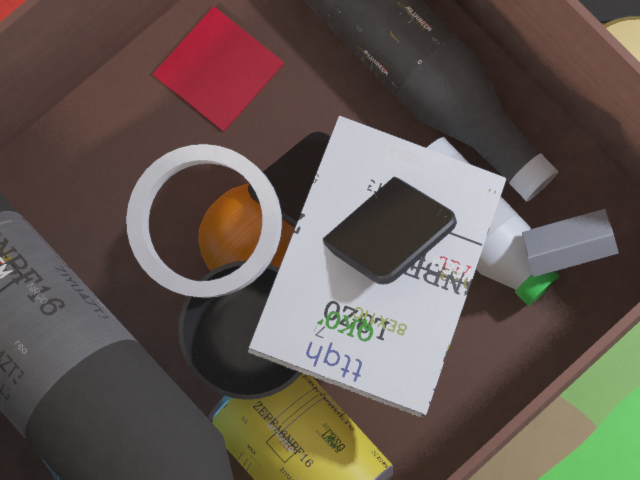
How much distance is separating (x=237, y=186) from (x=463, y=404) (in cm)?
22.2

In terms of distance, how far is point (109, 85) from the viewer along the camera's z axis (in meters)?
1.22

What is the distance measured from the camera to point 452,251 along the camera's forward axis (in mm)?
1086

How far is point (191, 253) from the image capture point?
3.914 ft

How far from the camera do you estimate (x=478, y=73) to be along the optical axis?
1167mm

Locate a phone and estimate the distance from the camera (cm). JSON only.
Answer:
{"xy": [371, 227], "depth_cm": 107.4}

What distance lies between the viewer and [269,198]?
1054 millimetres

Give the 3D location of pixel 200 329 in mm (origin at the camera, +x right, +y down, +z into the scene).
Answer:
(-77, 58, 1096)

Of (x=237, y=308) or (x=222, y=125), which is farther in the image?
(x=222, y=125)

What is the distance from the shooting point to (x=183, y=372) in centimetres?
117.4

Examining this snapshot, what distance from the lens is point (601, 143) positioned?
3.917ft

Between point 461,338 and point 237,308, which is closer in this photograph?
point 237,308

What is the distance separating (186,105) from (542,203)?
0.26m

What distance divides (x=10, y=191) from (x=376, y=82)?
0.896 feet

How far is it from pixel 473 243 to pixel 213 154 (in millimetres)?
177

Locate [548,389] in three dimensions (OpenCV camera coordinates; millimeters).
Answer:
(135, 88, 1000)

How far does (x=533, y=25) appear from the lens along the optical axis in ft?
3.72

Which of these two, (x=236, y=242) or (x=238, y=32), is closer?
(x=236, y=242)
